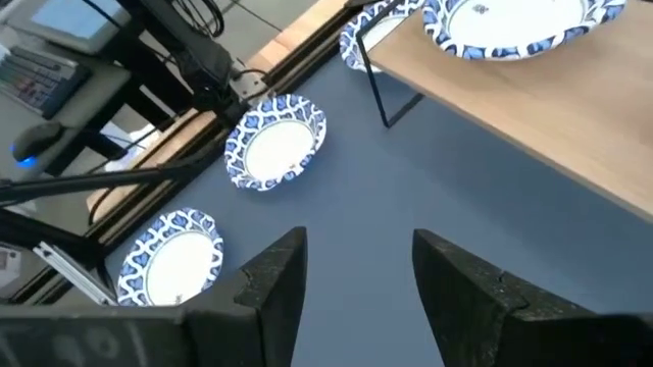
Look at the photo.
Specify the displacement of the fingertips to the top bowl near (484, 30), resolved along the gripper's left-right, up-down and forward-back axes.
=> right by 0.159 meters; up by 0.090 meters; forward by 0.299 meters
